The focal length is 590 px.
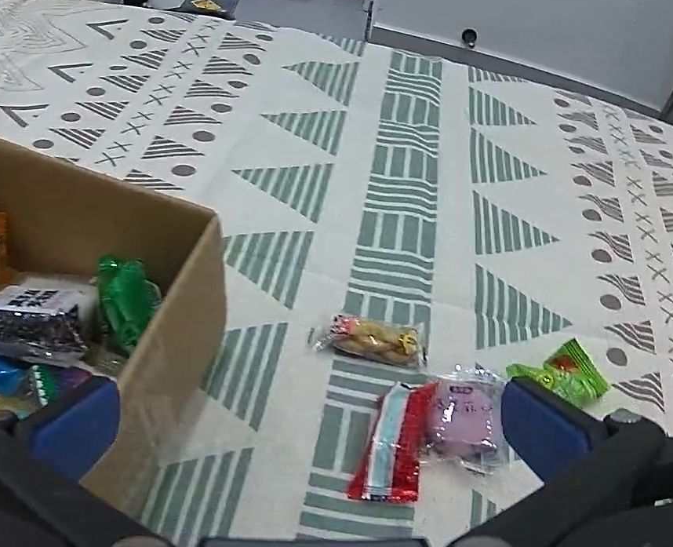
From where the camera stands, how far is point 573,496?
72mm

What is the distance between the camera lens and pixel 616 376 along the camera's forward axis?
34.4 cm

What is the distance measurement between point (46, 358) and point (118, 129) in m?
0.256

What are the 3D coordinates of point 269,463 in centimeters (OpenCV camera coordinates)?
(-3.2, 9.3, 27.2)

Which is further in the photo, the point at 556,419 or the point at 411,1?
the point at 411,1

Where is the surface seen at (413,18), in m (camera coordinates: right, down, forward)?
(0.220, -0.704, 1.499)

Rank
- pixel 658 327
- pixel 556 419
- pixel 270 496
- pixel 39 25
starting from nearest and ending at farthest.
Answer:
1. pixel 556 419
2. pixel 270 496
3. pixel 658 327
4. pixel 39 25

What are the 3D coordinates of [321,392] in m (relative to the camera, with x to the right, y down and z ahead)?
(-0.007, 0.063, 0.306)

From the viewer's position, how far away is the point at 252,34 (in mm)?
562

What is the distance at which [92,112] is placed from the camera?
451mm

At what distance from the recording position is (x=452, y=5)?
1.447 metres

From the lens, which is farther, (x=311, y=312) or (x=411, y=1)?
(x=411, y=1)

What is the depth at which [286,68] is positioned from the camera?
528 mm

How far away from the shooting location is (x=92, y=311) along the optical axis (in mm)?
259

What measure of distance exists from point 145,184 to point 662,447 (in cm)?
37.4

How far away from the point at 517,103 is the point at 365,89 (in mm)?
157

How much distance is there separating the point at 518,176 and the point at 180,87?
305 mm

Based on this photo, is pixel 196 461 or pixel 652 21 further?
pixel 652 21

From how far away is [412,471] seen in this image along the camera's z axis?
0.870 ft

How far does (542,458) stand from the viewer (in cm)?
10.9

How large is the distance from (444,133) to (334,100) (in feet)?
0.335

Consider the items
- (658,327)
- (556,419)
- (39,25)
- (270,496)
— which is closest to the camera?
(556,419)

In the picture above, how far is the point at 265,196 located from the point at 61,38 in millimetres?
322
